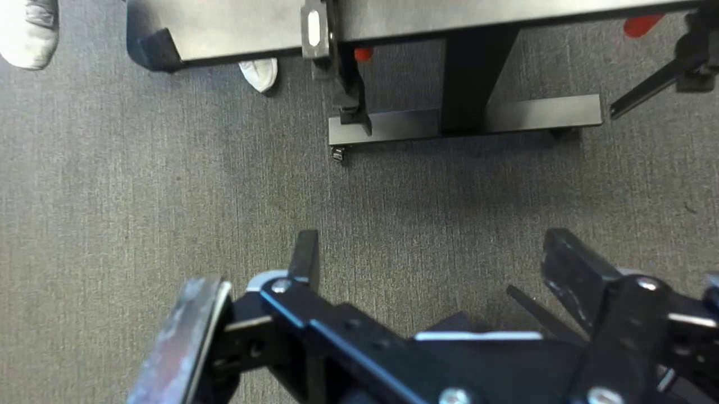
Looking at this photo, would you say pixel (573,383) is nearer to the camera than pixel (551,59)?
=> yes
Of pixel (617,166) and pixel (271,237), which sits deeper in the scene?
=> pixel (271,237)
Which has more distance from the camera: pixel (286,116) or pixel (140,20)?
=> pixel (286,116)
Give me the range from the camera to pixel (171,368). I need it in cm. Just the number.
=> 8.4
Now find how far pixel (617,166) is from pixel (140,20). I need it in cm. Just the number.
=> 100.0
